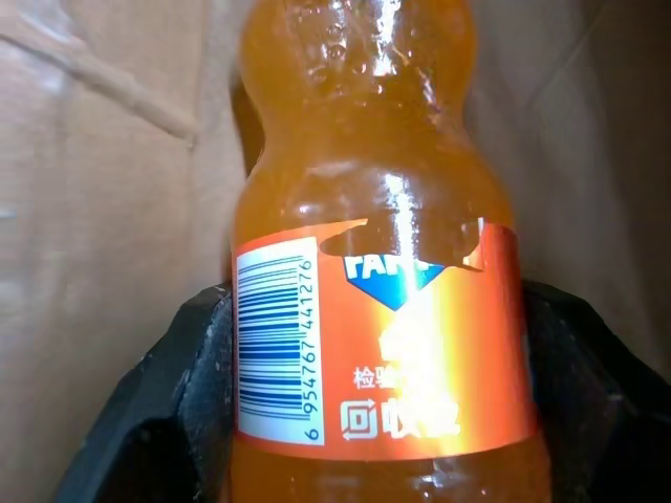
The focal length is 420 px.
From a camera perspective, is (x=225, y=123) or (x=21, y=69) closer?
(x=21, y=69)

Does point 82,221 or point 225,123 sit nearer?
point 82,221

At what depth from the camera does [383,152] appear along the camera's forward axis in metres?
0.08

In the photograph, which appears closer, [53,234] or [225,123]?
[53,234]

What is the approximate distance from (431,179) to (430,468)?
0.158ft

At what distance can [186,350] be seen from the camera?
6.8 centimetres

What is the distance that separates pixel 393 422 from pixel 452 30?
0.08 meters

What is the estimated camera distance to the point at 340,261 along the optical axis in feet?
0.23

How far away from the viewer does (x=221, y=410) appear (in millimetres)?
76

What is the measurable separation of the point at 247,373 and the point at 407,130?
5.5 cm

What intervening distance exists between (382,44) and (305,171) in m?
0.03

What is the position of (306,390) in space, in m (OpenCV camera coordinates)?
(-0.004, 0.023, 0.067)

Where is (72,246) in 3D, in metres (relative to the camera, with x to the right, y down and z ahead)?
(-0.045, -0.001, 0.072)

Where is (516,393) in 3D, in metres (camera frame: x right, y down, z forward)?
(0.032, 0.024, 0.070)

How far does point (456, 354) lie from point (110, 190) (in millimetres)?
69

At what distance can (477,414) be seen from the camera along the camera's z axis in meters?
0.07

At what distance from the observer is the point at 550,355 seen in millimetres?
75

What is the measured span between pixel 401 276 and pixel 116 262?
53 mm

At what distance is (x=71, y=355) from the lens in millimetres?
72

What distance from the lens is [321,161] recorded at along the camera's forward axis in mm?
78

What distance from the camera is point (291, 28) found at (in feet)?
0.28
